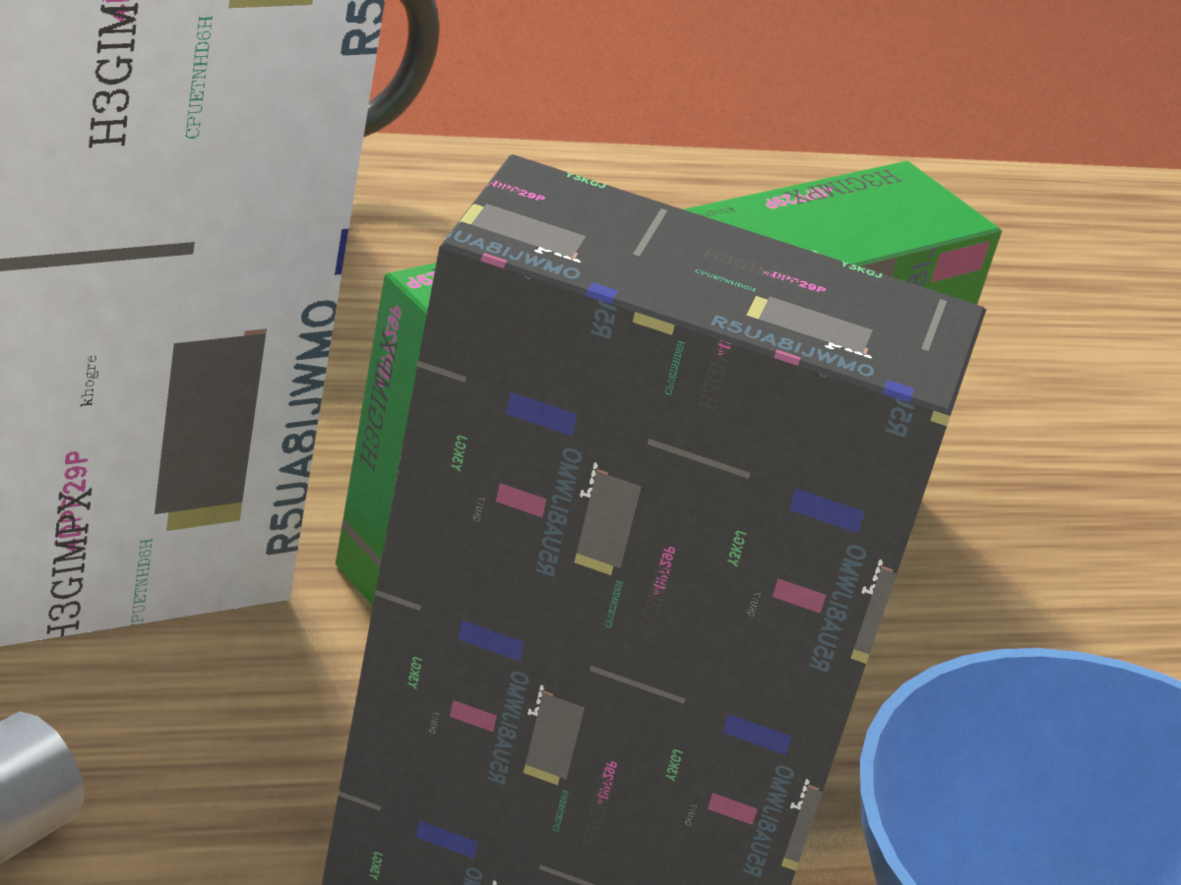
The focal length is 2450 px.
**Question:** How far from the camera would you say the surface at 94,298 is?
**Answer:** 53.7 cm.

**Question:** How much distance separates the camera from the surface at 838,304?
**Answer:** 44.5 cm.

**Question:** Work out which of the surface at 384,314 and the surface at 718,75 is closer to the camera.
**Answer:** The surface at 384,314.

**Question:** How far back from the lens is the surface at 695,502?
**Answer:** 44.8 cm.

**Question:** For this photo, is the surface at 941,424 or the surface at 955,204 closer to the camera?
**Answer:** The surface at 941,424.

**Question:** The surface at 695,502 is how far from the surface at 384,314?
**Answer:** 16.2 cm.

